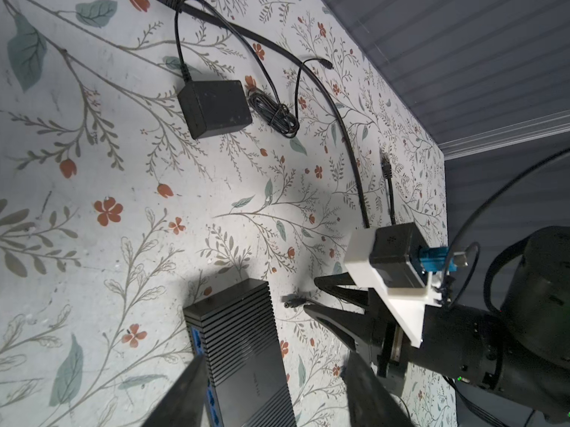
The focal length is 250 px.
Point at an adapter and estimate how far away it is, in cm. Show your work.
Pixel: (214, 106)
Endpoints: (183, 114), (244, 96)
Size in the image = √((244 - 183)² + (114 - 96)²) = 64 px
True size ≈ 5.3 cm
Distance = focal length × true size / size in the image = 250 × 5.3 / 64 = 20.7 cm
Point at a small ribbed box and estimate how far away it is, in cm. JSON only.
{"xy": [229, 321], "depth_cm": 18.9}
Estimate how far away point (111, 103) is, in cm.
17.0
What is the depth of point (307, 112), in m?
0.318
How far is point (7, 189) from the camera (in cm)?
13.4
